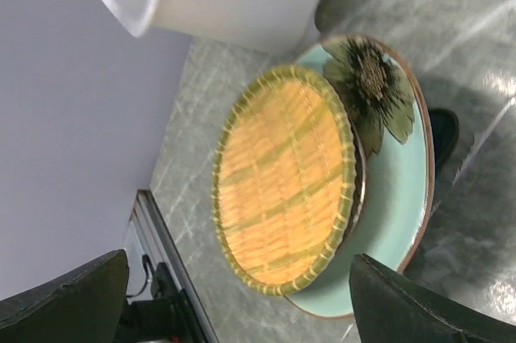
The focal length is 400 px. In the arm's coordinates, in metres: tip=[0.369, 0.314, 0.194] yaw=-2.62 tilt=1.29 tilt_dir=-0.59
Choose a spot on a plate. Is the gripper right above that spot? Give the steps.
Plate: at (388, 232)
Spot straight below the gripper: (480, 265)
Offset right in the picture ≈ -0.024 m
Offset up in the picture ≈ 0.019 m
Picture right, in the arm's axes = (cos(yaw), sin(yaw)) = (cos(-2.62), sin(-2.62)) = (-0.867, -0.498)
Picture up, in the arm's axes = (-sin(yaw), cos(yaw)) = (0.498, -0.867)
Move = offset right × picture right + offset up × picture up = -0.024 × (-0.867, -0.498) + 0.019 × (0.498, -0.867) = (0.030, -0.005) m
Goal = tip + move = (0.369, 0.314) + (0.030, -0.005) = (0.399, 0.309) m
Length of the move = √(0.030² + (-0.005)²) = 0.030 m
Lined up (within 0.02 m)? 0.030 ≥ 0.02, so no
